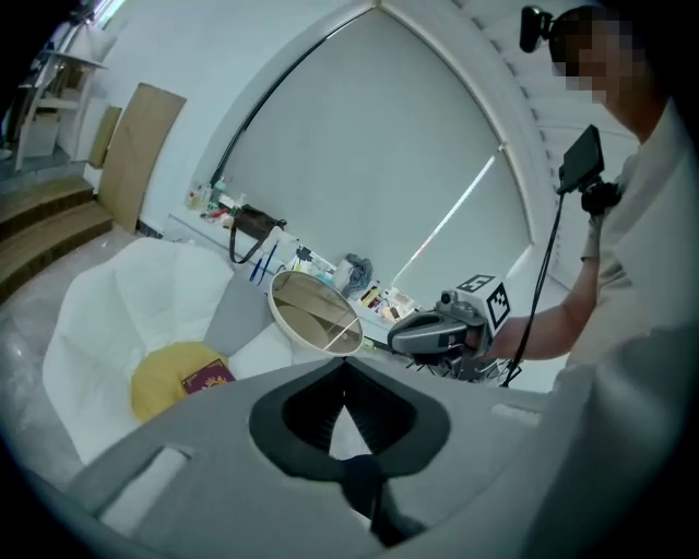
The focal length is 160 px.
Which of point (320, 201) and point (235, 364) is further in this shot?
point (320, 201)

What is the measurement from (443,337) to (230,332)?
2.380 ft

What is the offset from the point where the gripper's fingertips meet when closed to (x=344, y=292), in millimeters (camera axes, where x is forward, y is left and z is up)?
(1112, 42, -53)

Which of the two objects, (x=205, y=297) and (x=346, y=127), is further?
(x=346, y=127)

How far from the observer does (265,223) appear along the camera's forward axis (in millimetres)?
1069

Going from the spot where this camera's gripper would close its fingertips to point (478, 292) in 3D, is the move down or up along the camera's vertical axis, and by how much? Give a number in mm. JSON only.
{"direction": "up", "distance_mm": 33}

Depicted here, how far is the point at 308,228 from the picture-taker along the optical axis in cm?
131.9

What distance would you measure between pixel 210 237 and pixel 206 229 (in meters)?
0.06

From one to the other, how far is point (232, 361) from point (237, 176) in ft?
4.11

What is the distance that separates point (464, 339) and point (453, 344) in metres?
0.02

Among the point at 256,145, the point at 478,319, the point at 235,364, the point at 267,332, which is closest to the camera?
the point at 478,319

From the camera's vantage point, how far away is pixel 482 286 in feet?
0.68

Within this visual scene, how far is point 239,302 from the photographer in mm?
609

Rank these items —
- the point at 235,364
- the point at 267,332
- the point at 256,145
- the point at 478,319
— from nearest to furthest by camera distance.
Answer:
the point at 478,319, the point at 235,364, the point at 267,332, the point at 256,145

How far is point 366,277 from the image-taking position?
1.16m

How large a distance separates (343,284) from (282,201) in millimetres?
783

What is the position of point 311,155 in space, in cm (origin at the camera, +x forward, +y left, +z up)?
(101.4, 26.9, 88.4)

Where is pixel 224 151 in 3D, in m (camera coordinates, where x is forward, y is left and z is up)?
(0.836, 0.895, 0.912)

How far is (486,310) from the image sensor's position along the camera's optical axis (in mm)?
182

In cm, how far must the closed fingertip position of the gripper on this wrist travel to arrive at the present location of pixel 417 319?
17.3

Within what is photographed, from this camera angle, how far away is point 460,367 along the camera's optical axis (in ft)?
0.67

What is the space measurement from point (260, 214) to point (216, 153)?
556mm

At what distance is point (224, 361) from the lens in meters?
0.51

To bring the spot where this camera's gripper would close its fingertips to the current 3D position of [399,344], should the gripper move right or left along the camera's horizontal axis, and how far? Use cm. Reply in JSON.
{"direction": "right", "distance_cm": 5.6}

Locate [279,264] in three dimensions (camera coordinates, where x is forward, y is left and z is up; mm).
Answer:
(1116, 498, 93)

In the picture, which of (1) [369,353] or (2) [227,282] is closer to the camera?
(2) [227,282]

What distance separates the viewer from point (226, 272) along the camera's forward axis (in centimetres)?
60.6
